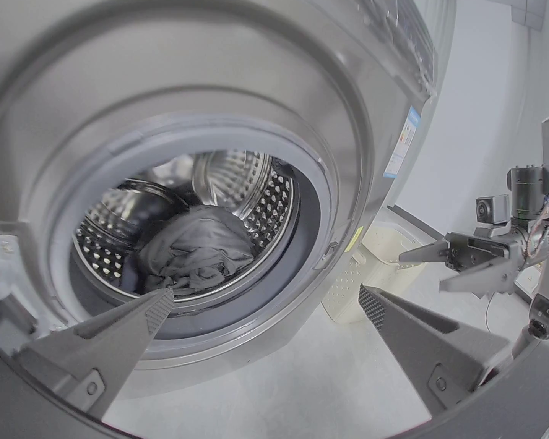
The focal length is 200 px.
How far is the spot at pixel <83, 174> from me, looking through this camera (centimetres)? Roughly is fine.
about 8 cm
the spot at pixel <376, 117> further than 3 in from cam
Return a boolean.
true
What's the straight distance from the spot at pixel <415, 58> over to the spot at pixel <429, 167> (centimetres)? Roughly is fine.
about 229 cm
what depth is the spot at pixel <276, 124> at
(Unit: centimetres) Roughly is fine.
about 13 cm
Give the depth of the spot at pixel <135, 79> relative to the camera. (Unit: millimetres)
about 71 mm
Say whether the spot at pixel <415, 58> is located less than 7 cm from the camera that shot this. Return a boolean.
false
